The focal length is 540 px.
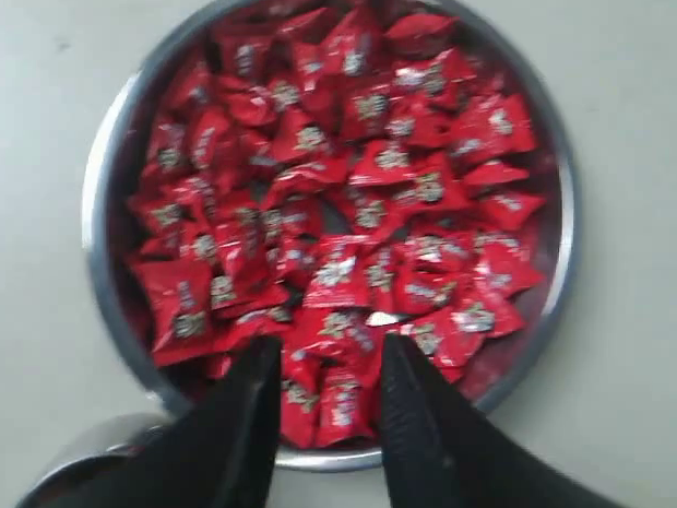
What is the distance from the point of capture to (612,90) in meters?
0.323

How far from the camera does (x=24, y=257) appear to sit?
0.258 m

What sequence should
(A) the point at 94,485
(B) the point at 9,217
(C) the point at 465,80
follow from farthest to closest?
(C) the point at 465,80
(B) the point at 9,217
(A) the point at 94,485

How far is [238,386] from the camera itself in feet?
0.302

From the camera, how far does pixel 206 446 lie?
0.075 meters

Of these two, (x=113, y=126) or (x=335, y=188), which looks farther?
(x=335, y=188)

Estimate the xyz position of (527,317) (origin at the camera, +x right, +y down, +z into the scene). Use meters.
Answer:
(0.094, 0.031, 0.269)

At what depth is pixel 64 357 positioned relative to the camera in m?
0.256

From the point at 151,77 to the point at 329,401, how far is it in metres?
0.168

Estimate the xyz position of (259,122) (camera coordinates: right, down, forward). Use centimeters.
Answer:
(-3.8, -6.3, 25.4)

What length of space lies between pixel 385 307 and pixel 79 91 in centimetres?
18.9

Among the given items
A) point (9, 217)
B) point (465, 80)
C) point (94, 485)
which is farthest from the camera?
point (465, 80)

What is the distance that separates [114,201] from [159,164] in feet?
0.090

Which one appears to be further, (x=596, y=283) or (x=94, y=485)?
(x=596, y=283)

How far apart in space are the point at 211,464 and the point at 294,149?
0.208 metres

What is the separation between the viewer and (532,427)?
11.51 inches

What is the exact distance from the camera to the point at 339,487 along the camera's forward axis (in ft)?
0.888

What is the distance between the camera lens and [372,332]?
258 millimetres

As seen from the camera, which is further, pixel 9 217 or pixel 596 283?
pixel 596 283

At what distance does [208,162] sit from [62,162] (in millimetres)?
80

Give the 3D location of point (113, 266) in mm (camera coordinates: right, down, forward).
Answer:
(-97, 5, 232)

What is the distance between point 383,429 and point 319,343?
0.425 feet

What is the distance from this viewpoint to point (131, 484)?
2.57 inches
